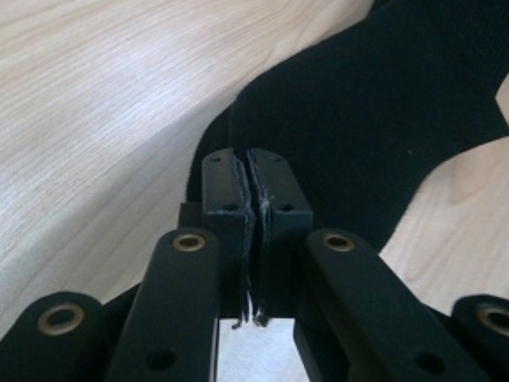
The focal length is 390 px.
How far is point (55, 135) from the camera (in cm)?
16.6
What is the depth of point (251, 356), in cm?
15.2
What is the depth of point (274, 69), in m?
0.205
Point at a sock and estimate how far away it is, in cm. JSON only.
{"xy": [375, 105], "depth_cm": 21.1}
